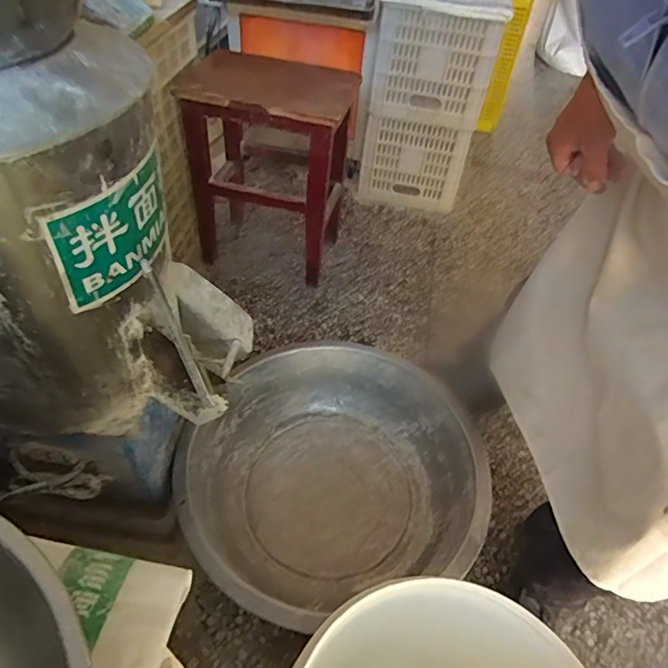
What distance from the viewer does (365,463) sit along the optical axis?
1.029 m

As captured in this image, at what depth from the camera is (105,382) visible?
60.7cm

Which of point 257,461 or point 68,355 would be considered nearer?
point 68,355

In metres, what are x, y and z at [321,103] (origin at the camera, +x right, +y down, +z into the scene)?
(-0.027, -0.489, 1.055)

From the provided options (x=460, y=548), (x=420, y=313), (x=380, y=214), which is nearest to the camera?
(x=460, y=548)

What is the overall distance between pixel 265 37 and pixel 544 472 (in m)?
1.469

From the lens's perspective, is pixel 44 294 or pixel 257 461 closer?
pixel 44 294

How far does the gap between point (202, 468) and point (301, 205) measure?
65.6 cm

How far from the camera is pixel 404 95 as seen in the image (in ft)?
4.808

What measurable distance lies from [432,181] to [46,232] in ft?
4.594

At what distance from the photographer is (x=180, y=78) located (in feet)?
3.716

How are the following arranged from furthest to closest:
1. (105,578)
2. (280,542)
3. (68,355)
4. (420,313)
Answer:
1. (420,313)
2. (280,542)
3. (68,355)
4. (105,578)

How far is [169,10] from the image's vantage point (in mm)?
1047

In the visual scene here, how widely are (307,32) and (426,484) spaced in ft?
4.445

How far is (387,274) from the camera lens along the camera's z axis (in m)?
1.459

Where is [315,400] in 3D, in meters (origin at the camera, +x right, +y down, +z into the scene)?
(-0.040, 0.146, 1.099)

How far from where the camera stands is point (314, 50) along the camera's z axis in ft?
5.000

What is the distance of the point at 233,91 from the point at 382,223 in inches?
26.67

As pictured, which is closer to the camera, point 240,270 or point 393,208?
point 240,270

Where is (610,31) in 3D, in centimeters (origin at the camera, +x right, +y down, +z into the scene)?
(12.9, -14.1, 23.2)

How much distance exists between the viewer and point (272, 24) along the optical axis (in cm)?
150.2

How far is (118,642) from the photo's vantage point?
0.286m

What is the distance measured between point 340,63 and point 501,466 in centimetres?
124.1
